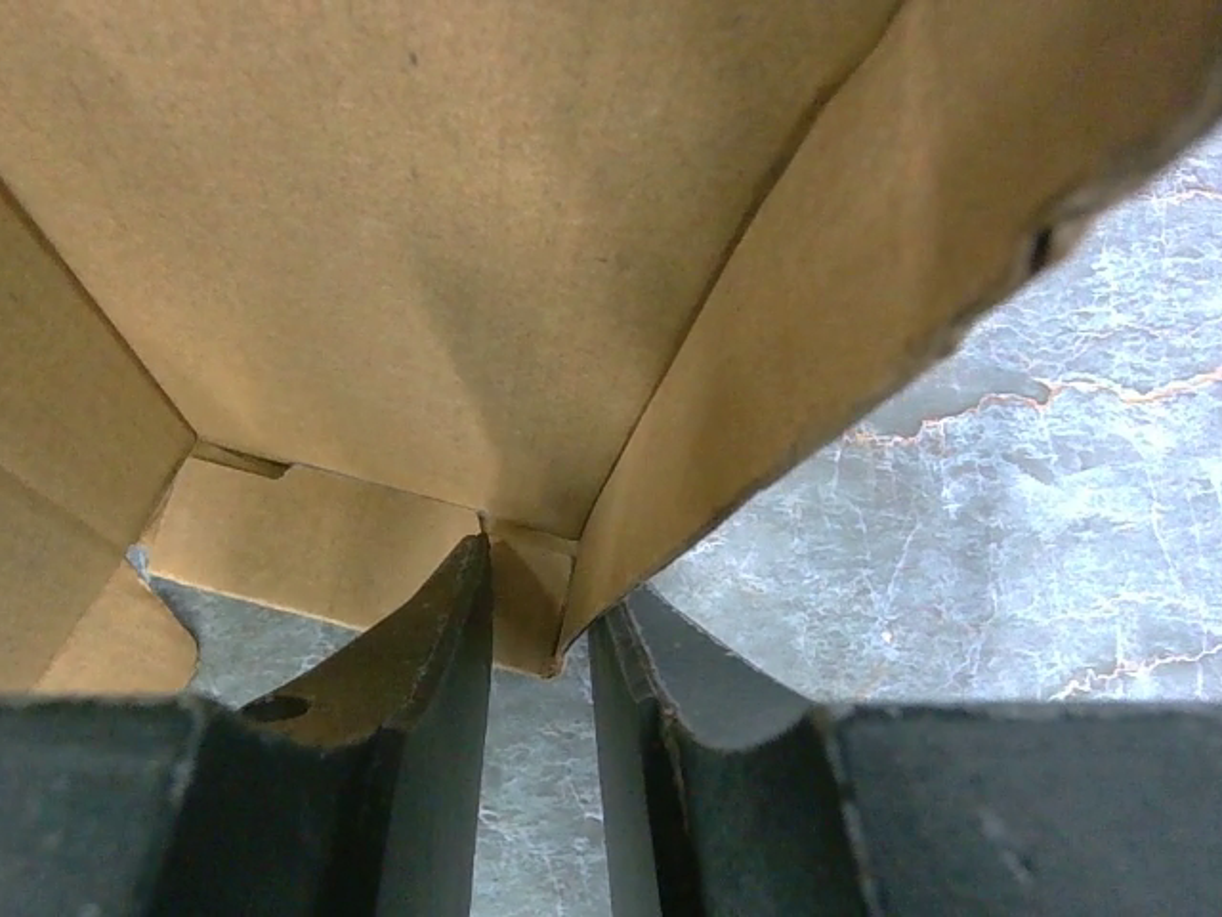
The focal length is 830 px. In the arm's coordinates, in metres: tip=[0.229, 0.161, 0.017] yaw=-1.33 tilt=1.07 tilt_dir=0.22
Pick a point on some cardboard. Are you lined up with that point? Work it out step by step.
Cardboard: pixel (497, 262)
Spot straight below the gripper: (535, 558)
Gap right in the picture ≈ -0.006 m
Gap up in the picture ≈ 0.027 m
Picture right, in the arm's axes = (cos(yaw), sin(yaw)) = (cos(-1.33), sin(-1.33)) = (0.238, -0.971)
Picture up, in the arm's axes = (-sin(yaw), cos(yaw)) = (0.971, 0.238)
Move = gap right × picture right + gap up × picture up = -0.006 × (0.238, -0.971) + 0.027 × (0.971, 0.238) = (0.025, 0.012) m
Goal = tip + move = (0.229, 0.161) + (0.025, 0.012) = (0.254, 0.173) m
Distance to move = √(0.025² + 0.012²) = 0.028 m
Lined up (within 0.02 m)? 0.028 ≥ 0.02, so no
